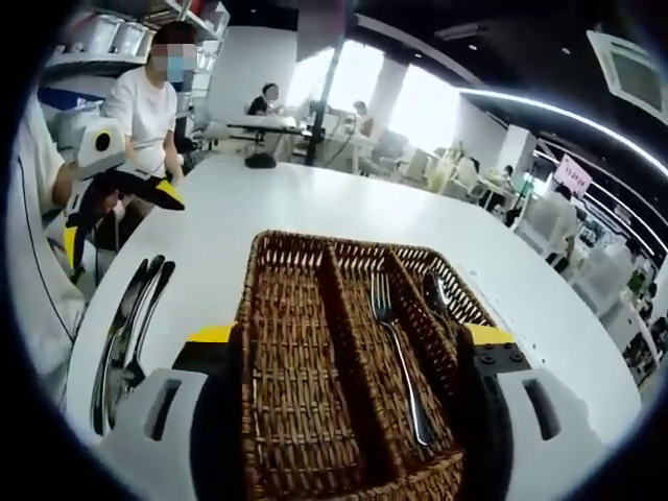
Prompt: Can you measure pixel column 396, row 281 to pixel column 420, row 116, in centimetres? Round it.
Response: I'd say 420 cm.

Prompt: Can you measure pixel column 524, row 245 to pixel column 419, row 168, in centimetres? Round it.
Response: I'd say 299 cm.

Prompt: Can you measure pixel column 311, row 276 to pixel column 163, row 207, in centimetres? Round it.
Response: I'd say 20 cm.

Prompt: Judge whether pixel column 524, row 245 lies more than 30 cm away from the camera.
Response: Yes.

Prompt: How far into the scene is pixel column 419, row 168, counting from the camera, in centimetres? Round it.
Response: About 343 cm from the camera.

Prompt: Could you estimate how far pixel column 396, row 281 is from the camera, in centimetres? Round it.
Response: It's about 26 cm away.

